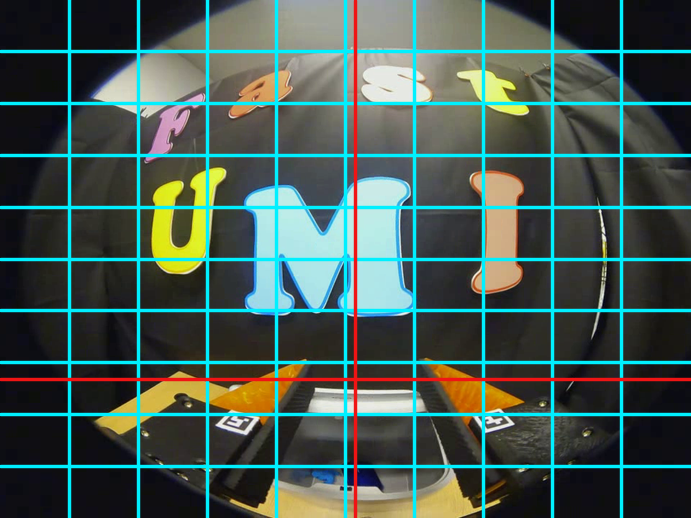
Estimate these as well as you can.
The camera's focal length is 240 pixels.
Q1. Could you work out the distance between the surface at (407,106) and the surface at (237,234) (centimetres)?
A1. A straight line from the surface at (407,106) to the surface at (237,234) would be 51.4 centimeters long.

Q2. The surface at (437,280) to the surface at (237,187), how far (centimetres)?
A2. In the real scene, the surface at (437,280) and the surface at (237,187) are separated by 48.7 centimeters, point to point.

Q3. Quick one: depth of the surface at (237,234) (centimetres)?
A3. The depth at the surface at (237,234) is 46.0 centimeters.

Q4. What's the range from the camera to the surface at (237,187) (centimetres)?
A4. The distance between the lens and the surface at (237,187) is 46.2 centimeters.

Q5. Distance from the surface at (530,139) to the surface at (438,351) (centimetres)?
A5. distance from the surface at (438,351) to the surface at (530,139) is roughly 65.9 centimeters

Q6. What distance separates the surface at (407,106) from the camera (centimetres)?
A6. The surface at (407,106) lies at roughly 41.4 centimeters from the camera.

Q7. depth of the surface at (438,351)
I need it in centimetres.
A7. In camera coordinates, the surface at (438,351) has a depth of 44.0 centimeters.

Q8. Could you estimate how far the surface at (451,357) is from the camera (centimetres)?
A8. The depth at the surface at (451,357) is 44.4 centimeters.

